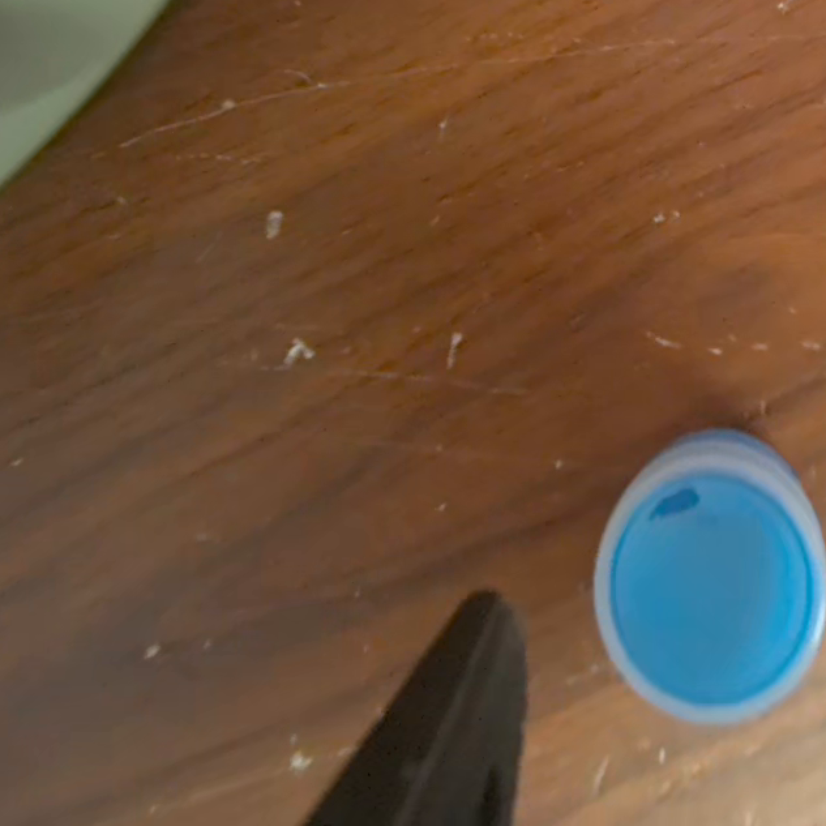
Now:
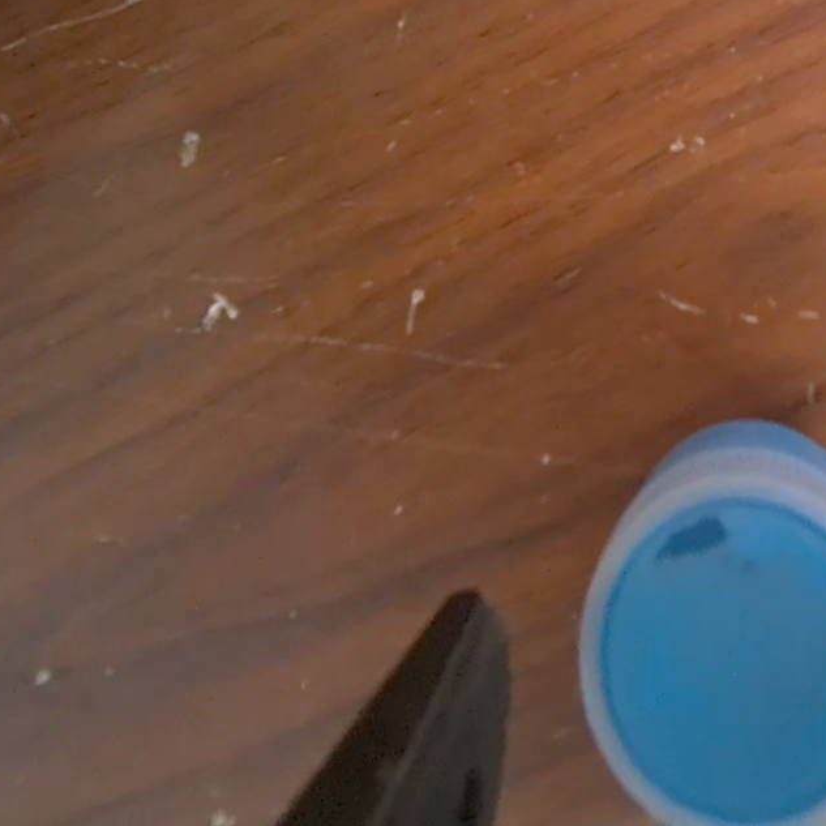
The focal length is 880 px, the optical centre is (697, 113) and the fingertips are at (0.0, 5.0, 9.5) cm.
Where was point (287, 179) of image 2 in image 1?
[352, 247]
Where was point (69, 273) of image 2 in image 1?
[175, 324]
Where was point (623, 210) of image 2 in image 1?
[617, 269]
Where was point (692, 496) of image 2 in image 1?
[674, 473]
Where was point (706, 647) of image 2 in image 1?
[684, 578]
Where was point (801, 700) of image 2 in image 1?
[750, 614]
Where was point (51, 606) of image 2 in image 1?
[159, 592]
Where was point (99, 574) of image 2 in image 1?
[199, 566]
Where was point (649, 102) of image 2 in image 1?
[637, 184]
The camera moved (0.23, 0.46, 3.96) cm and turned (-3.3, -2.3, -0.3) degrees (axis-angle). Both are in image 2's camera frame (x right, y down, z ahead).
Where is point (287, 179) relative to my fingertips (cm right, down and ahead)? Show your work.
Match in image 1: (352, 247)
Lens distortion: small
Corrected for the turn = (352, 247) rotated by (3.3, 2.3, 0.3) degrees = (394, 192)
Shift in x = 394 - 287 = 107 px
Pixels from centre = 394 - 697 = -303 px
Depth = (focal length × move right - pixels from centre × move ahead) / shift = (880 × 0.23 - (-303) × 3.96) / 107 = (202.4 - (-1199.88)) / 107 = 1402.28 / 107 = 13.1 cm
Right of the camera = (x - centre x) × depth / focal length = (287 - 697) × 13.1 / 880 = -6.1 cm
Down from the camera = (y - centre y) × depth / focal length = (179 - 113) × 13.1 / 880 = 1.0 cm
From the fingertips = (right, down, depth) - fingertips = (-6.1, 1.0, 13.1) - (0.0, 5.0, 9.5) = (-6.1, -4.0, 3.6) cm
Between the fingers? no
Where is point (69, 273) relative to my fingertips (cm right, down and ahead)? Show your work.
Match in image 1: (175, 324)
Lens distortion: small
Corrected for the turn = (175, 324) rotated by (3.3, 2.3, 0.3) degrees = (226, 264)
Shift in x = 226 - 69 = 157 px
Pixels from centre = 226 - 697 = -471 px
Depth = (focal length × move right - pixels from centre × move ahead) / shift = (880 × 0.23 - (-471) × 3.96) / 157 = (202.4 - (-1865.16)) / 157 = 2067.56 / 157 = 13.2 cm
Right of the camera ≈ -9.4 cm
Down from the camera ≈ 2.2 cm
From the fingertips = (right, down, depth) - fingertips = (-9.4, 2.2, 13.2) - (0.0, 5.0, 9.5) = (-9.4, -2.8, 3.7) cm
Between the fingers? no
